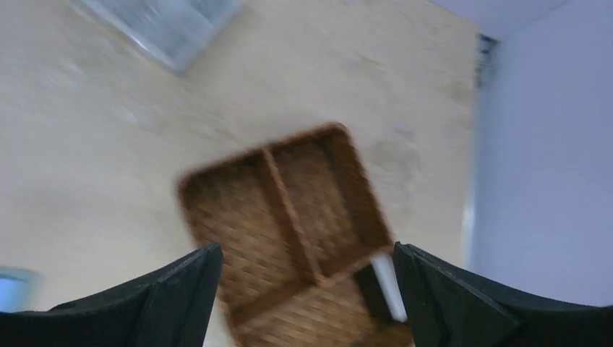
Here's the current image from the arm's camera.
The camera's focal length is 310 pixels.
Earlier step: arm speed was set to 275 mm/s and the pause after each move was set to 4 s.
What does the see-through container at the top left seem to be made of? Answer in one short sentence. It seems to be made of clear plastic.
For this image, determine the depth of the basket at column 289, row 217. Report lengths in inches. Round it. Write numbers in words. thirteen inches
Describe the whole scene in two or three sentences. A brown divided basket sits on a pale surface, with the two dark gripper fingers reaching in from the bottom of the view. A clear or whitish container is partly visible at the top left, and a large plain pale surface runs along the right side. The picture is rather blurry.
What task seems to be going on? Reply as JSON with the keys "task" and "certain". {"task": "possibly picking something from or placing something into the divided basket", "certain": false}
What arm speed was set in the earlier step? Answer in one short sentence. The arm speed was set to 275 mm/s.
